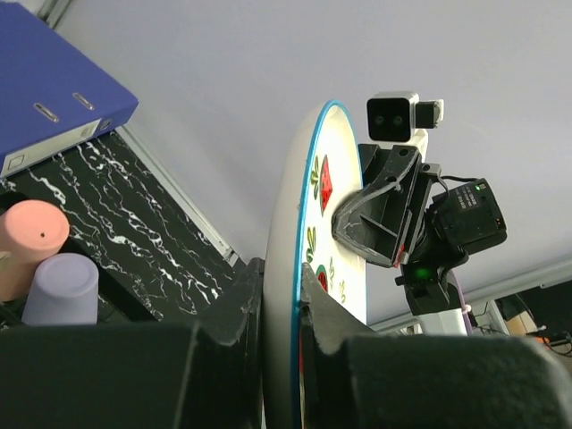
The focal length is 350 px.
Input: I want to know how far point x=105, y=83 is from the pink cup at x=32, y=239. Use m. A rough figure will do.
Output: 0.43 m
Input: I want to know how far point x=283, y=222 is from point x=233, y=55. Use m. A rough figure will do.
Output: 0.67 m
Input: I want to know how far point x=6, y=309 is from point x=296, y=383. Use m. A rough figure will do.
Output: 0.49 m
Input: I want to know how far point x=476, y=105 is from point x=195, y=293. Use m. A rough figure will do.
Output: 0.64 m
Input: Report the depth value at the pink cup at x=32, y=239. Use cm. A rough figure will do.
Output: 36 cm
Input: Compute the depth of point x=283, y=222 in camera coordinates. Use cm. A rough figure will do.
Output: 11 cm
